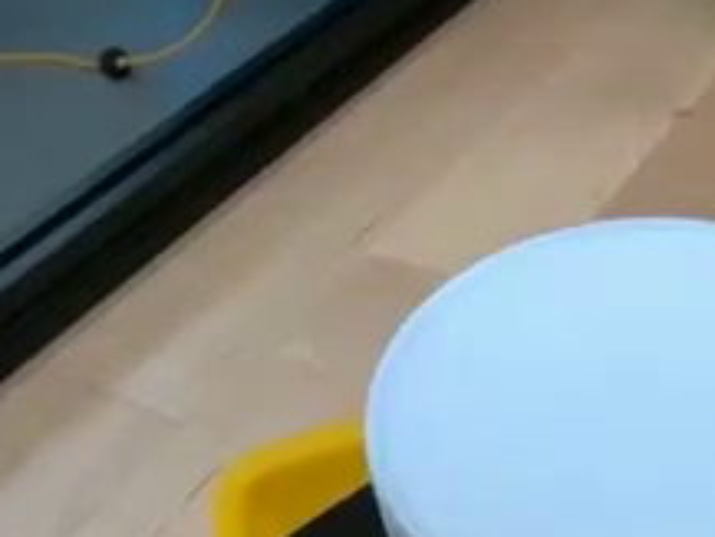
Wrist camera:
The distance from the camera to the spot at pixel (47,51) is 2.6 meters.
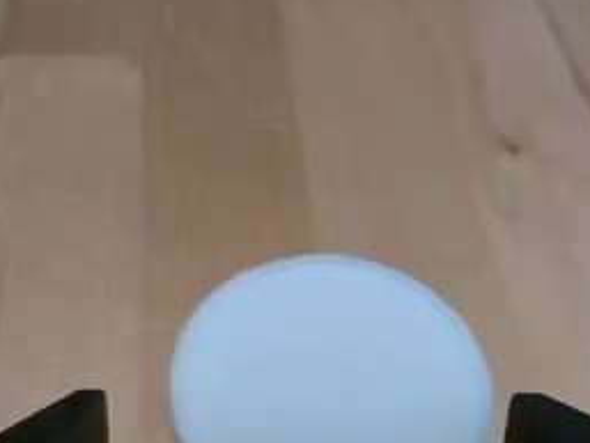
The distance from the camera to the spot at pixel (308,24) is 0.3 meters.
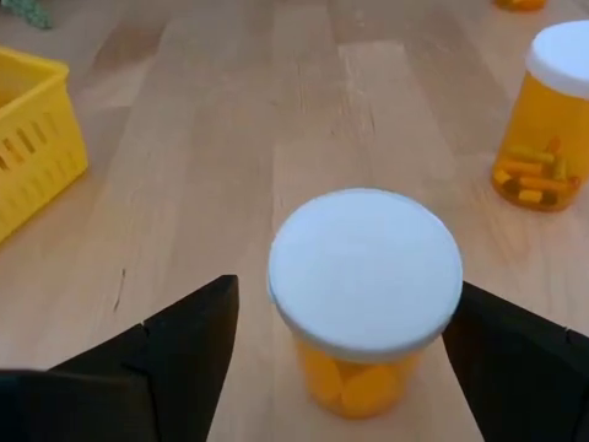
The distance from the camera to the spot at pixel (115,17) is 0.4 meters.
